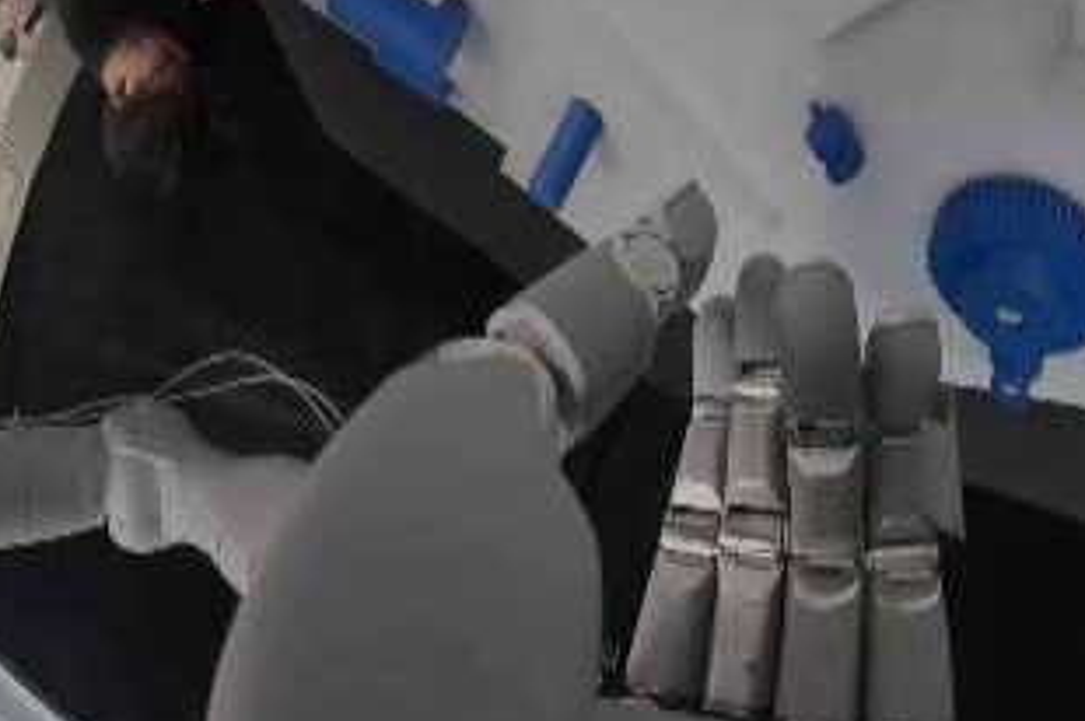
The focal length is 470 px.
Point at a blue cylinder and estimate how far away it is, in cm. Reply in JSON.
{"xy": [575, 134], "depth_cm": 17.5}
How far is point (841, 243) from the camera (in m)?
0.178
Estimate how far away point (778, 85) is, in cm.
12.9
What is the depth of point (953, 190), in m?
0.115
